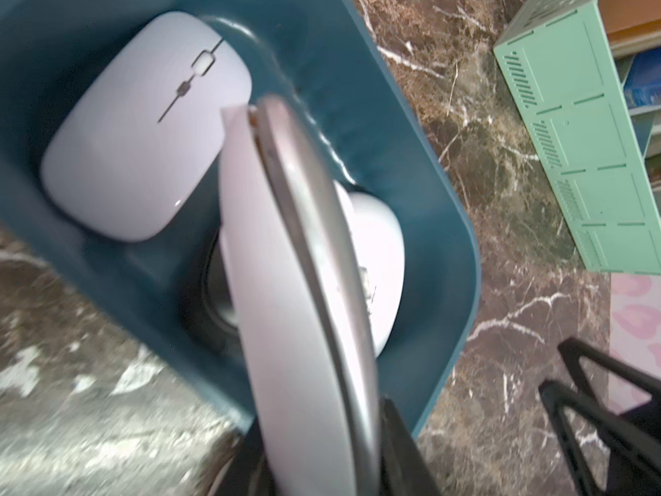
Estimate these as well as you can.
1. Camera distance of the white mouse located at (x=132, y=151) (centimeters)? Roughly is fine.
15
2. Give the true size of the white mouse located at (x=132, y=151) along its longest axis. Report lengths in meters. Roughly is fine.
0.11
